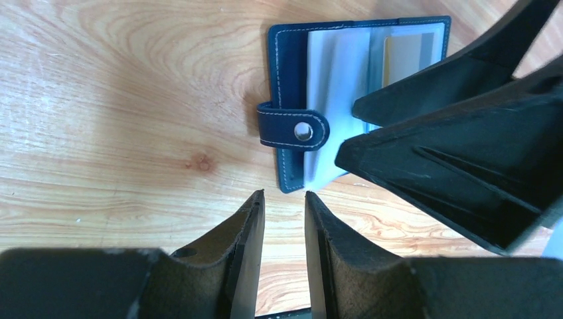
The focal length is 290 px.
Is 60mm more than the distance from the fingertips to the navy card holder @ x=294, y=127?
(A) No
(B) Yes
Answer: B
